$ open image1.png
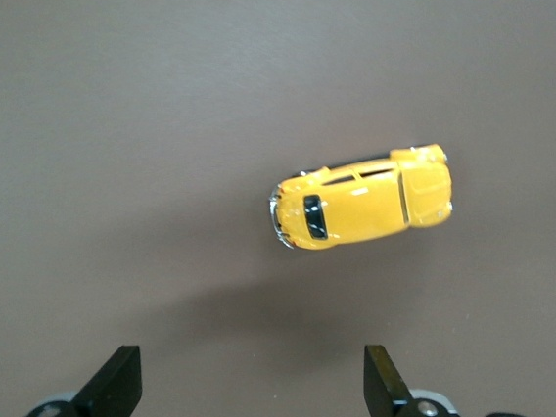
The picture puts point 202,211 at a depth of 238 mm.
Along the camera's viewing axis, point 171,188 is 234 mm out.
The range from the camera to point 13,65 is 216 mm.
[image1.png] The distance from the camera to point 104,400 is 119 mm.
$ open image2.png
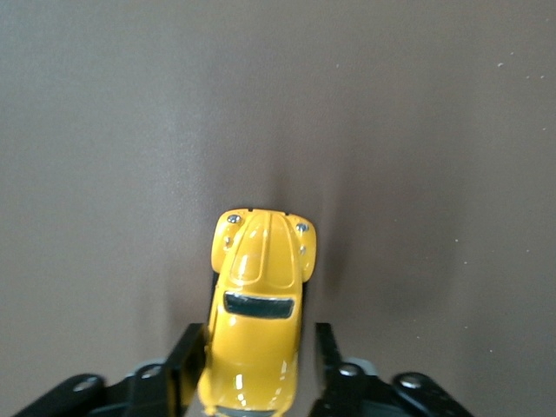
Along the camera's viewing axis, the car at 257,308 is 143 mm out.
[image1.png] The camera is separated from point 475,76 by 229 mm.
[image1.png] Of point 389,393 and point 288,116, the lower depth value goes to point 389,393.
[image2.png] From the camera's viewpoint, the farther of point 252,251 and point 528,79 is point 528,79.
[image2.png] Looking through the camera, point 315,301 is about 174 mm away.
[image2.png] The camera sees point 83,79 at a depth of 158 mm.
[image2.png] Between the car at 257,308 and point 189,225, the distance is 55 mm.
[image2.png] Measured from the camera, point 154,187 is 164 mm away.
